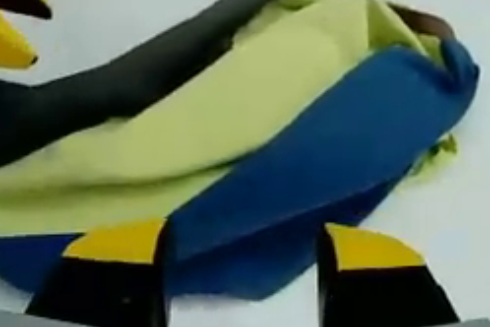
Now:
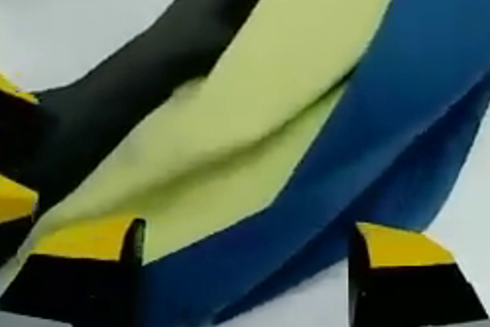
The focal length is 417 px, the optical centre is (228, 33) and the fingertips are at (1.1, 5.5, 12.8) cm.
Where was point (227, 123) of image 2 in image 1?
[132, 158]
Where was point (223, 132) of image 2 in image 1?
[128, 165]
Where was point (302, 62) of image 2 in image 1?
[213, 131]
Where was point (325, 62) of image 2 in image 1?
[231, 139]
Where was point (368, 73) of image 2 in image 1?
[261, 160]
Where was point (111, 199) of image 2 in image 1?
[29, 183]
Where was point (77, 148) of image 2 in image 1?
[11, 137]
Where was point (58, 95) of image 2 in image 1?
[17, 90]
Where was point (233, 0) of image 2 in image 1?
[177, 66]
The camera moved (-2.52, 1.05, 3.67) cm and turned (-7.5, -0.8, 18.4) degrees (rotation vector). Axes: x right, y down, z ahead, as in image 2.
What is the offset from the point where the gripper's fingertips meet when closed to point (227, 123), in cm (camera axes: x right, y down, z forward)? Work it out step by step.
Match in image 1: (132, 158)
Lens distortion: small
Corrected for the turn = (132, 158) rotated by (7.5, 0.8, -18.4) degrees = (175, 123)
Disparity in x = 175 − 227 = -52 px
Pixels from centre = 175 − 228 = -53 px
Depth = (focal length × move right − pixels from centre × move ahead) / disparity = (417 × (-2.52) − (-53) × 3.67) / (-52) = (-1050.84 − (-194.51)) / (-52) = -856.33 / (-52) = 16.5 cm
Right of the camera = (x − centre x) × depth / focal length = (227 − 228) × 16.5 / 417 = 0.0 cm
Down from the camera = (y − centre y) × depth / focal length = (123 − 33) × 16.5 / 417 = 3.6 cm
From the fingertips = (right, down, depth) − fingertips = (0.0, 3.6, 16.5) − (1.1, 5.5, 12.8) = (-1.1, -1.9, 3.7) cm
Between the fingers? no
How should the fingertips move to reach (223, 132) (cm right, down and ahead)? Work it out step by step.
Match in image 1: (128, 165)
Lens distortion: too large to triangulate
Estimated depth ≈ 15.6 cm
Right of the camera = (x − centre x) × depth / focal length = (223 − 228) × 15.6 / 417 = -0.2 cm
Down from the camera = (y − centre y) × depth / focal length = (132 − 33) × 15.6 / 417 = 3.7 cm
From the fingertips = (right, down, depth) − fingertips = (-0.2, 3.7, 15.6) − (1.1, 5.5, 12.8) = (-1.3, -1.8, 2.8) cm
Between the fingers? no
